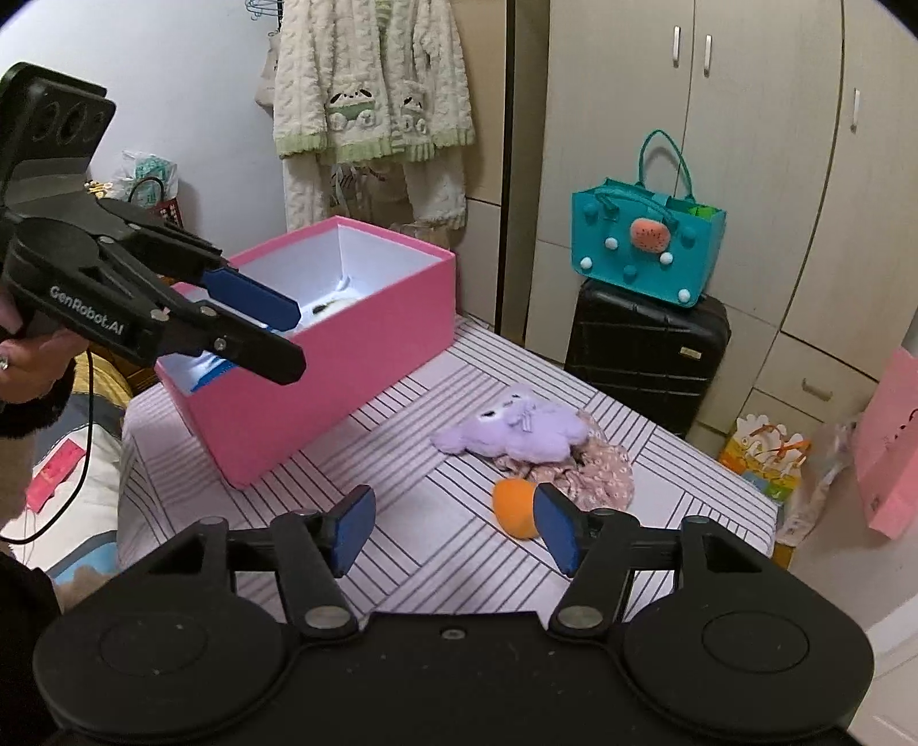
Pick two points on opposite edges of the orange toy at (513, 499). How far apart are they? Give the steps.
True size ≈ 4.4 cm
Endpoints: (513, 477), (515, 539)
Size in the image = √((515 − 513)² + (539 − 477)²) = 62 px
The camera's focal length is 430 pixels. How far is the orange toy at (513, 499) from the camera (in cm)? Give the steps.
Depth = focal length × true size ÷ size in the image = 430 × 4.4 ÷ 62 = 30.5 cm
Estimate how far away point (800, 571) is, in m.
0.766
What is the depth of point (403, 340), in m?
0.401
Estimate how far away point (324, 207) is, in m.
1.019
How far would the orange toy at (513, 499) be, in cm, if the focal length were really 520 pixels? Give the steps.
Depth = focal length × true size ÷ size in the image = 520 × 4.4 ÷ 62 = 36.9 cm
